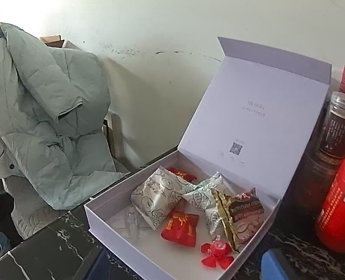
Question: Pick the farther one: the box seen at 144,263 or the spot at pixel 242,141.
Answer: The spot at pixel 242,141

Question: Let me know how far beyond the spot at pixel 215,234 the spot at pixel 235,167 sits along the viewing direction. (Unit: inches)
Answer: 2.7 inches

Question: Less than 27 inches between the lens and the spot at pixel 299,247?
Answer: Yes

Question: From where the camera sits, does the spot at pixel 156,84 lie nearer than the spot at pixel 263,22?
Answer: No

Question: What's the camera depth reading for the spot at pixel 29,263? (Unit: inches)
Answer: 12.9 inches

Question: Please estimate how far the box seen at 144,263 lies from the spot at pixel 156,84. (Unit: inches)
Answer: 25.0 inches

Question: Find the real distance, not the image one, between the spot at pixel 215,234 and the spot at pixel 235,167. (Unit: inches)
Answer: 5.0 inches

